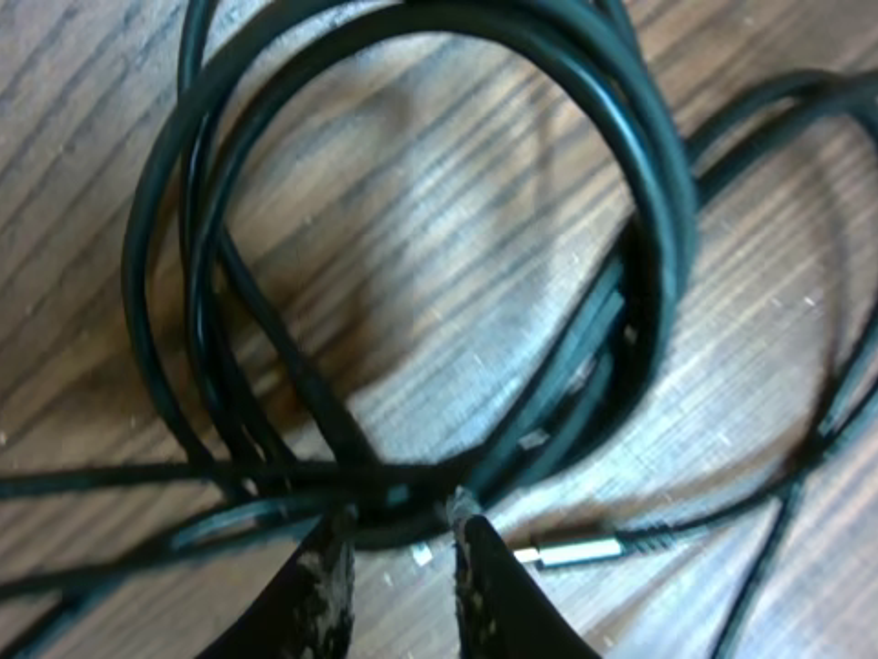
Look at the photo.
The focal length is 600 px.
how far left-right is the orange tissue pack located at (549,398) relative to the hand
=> The camera can't see the orange tissue pack from here.
Do you see a silver plug anywhere? Answer yes or no.
=> Yes.
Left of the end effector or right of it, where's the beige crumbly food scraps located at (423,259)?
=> I can't spot any beige crumbly food scraps.
